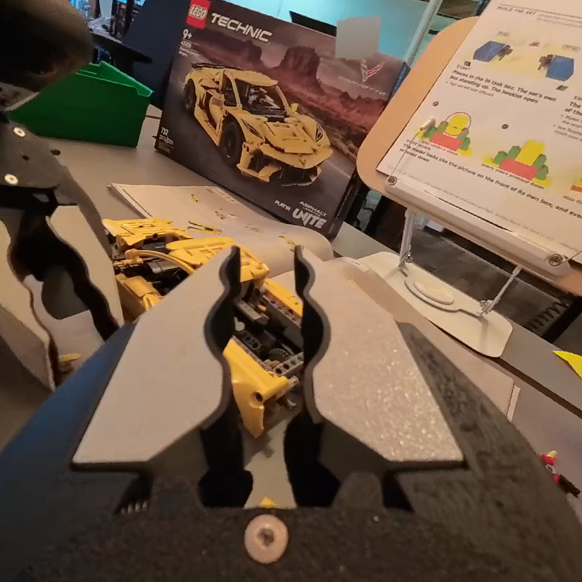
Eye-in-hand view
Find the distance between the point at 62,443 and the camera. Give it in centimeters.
Roughly 6.4 cm
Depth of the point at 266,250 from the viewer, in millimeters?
Roughly 418 mm
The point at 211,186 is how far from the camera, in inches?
Roughly 24.9 in
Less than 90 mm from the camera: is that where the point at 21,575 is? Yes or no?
Yes
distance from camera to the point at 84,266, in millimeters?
Roughly 205 mm
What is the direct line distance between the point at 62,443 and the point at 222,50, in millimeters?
Roughly 662 mm
